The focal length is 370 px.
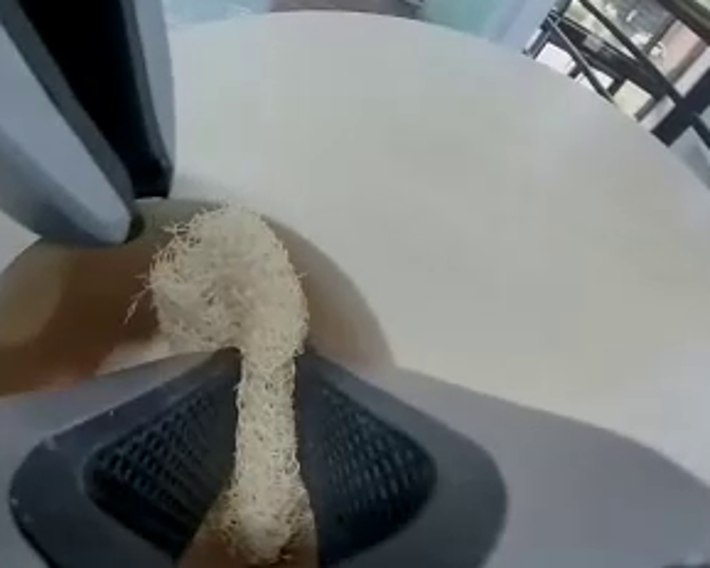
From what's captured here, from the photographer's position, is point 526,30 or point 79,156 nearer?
point 79,156

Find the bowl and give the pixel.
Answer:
[38,315]

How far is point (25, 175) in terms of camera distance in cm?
4.9

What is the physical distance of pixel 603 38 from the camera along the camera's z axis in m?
4.163

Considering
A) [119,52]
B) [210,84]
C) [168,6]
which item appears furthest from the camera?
[168,6]

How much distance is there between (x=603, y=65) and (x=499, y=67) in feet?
20.169

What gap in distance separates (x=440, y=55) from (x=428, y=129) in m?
0.137

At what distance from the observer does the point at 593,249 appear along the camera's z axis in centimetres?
26.4

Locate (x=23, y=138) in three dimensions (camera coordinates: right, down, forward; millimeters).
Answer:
(-57, -22, 45)

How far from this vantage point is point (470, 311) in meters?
0.196

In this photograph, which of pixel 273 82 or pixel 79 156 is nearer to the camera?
pixel 79 156

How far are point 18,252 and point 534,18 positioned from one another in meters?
1.672

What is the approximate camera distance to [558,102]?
0.378 meters

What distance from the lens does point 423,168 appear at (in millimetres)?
233

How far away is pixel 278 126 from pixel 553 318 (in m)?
0.197

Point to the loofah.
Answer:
[227,276]

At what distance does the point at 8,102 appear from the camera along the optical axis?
4.0 cm

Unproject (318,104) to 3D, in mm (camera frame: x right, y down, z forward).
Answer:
(-21, -117, 223)

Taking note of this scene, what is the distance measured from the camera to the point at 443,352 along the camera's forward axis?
0.179 metres
